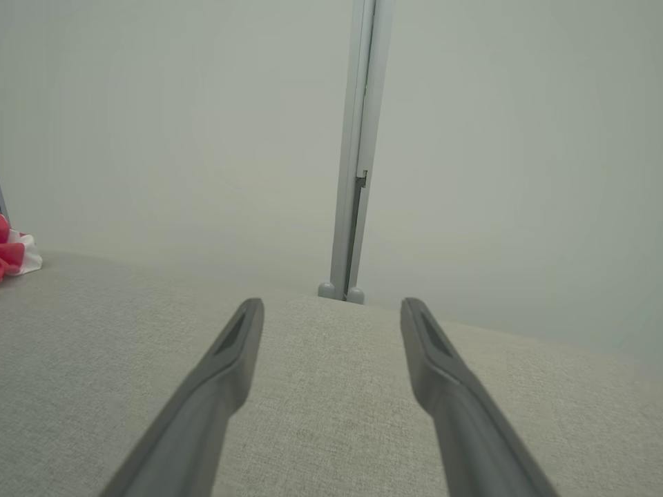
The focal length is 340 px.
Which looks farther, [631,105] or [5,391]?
[631,105]

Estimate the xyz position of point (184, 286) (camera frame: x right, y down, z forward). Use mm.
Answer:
(-196, 51, 448)

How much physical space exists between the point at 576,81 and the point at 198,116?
0.714m

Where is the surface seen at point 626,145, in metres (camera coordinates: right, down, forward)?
(0.499, -0.175, 0.587)

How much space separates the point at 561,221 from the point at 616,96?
0.217m

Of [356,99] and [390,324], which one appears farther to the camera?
[356,99]

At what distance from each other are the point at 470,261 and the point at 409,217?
0.519 feet

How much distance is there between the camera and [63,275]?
0.450 meters

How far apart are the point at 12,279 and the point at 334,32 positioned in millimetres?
645

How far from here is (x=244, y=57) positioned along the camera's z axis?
700 millimetres

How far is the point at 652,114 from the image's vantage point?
56.4cm

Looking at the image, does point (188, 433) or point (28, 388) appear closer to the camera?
point (188, 433)

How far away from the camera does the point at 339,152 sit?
717 mm

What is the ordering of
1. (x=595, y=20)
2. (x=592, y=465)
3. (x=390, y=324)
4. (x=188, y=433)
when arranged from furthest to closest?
(x=595, y=20), (x=390, y=324), (x=592, y=465), (x=188, y=433)

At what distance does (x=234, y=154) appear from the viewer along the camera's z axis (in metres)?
0.765

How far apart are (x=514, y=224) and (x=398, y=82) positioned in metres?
0.348

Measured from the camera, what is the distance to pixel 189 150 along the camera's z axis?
784 mm

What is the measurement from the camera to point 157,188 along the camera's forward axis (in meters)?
0.832

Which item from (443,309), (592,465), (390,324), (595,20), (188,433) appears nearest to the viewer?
(188,433)

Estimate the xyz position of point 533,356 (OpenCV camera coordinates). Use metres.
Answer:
(0.223, 0.120, 0.370)

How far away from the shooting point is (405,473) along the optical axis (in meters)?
0.209

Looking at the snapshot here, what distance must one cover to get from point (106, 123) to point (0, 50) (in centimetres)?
32.6

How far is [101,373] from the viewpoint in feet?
0.879
